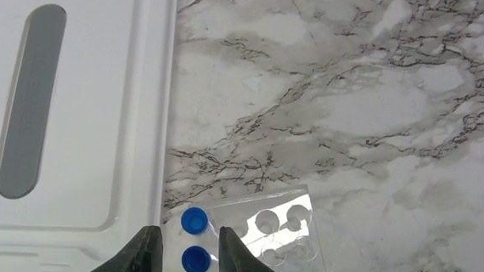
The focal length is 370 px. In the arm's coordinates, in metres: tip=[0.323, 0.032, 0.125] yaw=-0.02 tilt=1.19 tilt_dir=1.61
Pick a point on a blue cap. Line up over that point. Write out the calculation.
Blue cap: at (196, 257)
Spot straight below the gripper: (197, 244)
Offset right in the image ≈ -0.001 m
Offset up in the image ≈ -0.006 m
Image right, in the arm's axes = (cos(yaw), sin(yaw)) = (cos(-0.02), sin(-0.02)) = (1.000, -0.020)
Image up, in the arm's axes = (-sin(yaw), cos(yaw)) = (0.020, 1.000)
Move = offset right · image right + offset up · image up = -0.001 · (1.000, -0.020) + (-0.006) · (0.020, 1.000) = (-0.001, -0.006) m
Goal = tip + move = (0.323, 0.032) + (-0.001, -0.006) = (0.322, 0.026) m
Length of the move = √((-0.001)² + (-0.006)²) = 0.006 m
Already lined up (within 0.02 m)? 0.006 < 0.02, so yes
